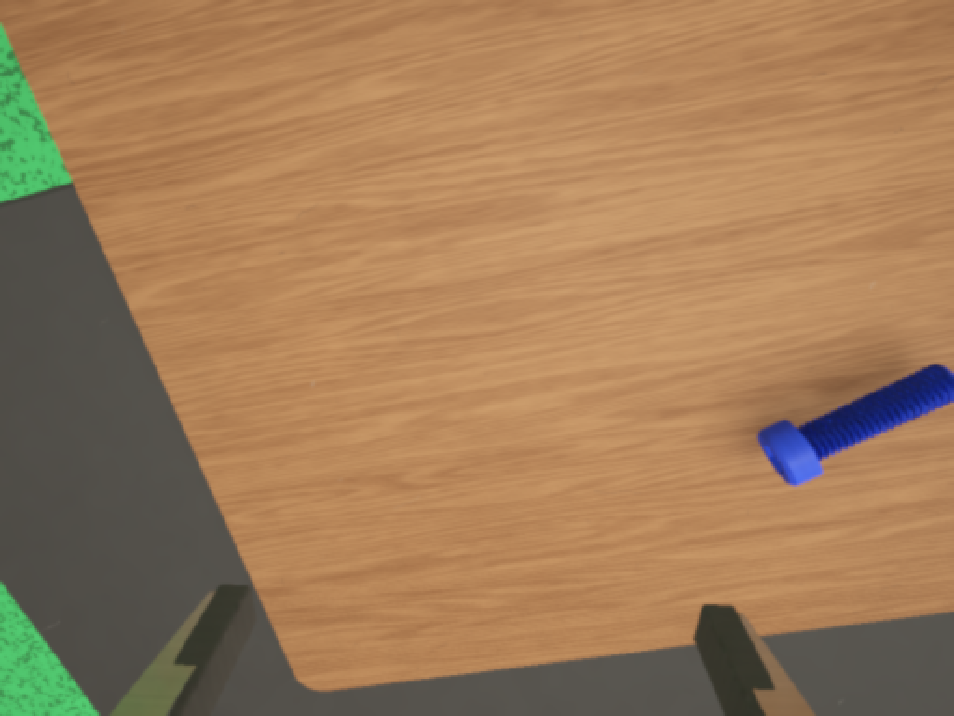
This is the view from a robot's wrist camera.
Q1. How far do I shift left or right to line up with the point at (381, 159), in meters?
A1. I'd say 0.036 m to the left.

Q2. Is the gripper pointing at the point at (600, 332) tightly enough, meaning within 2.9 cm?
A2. No.

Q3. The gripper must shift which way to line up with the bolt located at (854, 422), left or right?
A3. Looks like right.

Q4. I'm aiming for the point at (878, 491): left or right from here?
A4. Confirmed: right.

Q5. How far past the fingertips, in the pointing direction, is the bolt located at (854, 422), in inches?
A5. The bolt located at (854, 422): 3.8 in.

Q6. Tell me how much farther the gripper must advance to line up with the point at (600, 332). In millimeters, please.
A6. I'd say 112 mm.

